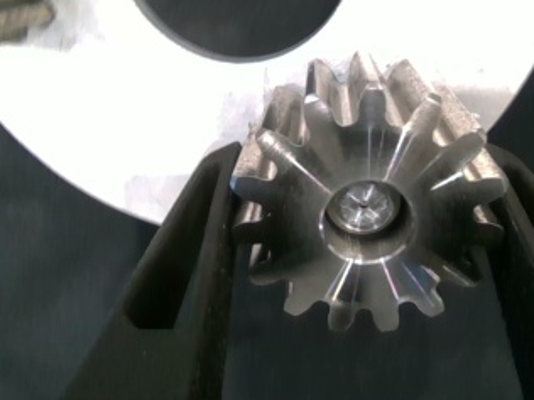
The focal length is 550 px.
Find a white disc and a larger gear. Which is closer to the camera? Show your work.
White disc: at (119, 103), depth ≈ 12.8 cm
Larger gear: at (367, 183), depth ≈ 10.1 cm
Compare the depths: 10.1 < 12.8
Closer to the camera: larger gear
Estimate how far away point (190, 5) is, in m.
0.122
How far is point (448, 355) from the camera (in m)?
0.159
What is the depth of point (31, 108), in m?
0.130
